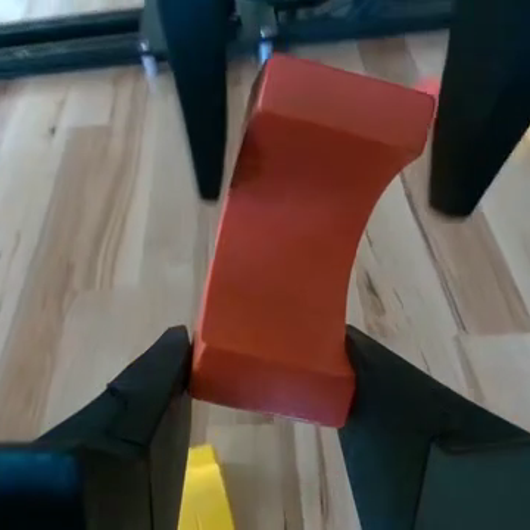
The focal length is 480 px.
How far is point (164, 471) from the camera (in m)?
0.070
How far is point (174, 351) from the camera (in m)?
0.091
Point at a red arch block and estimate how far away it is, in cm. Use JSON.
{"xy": [337, 122], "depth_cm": 8.3}
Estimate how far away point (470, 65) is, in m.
0.090
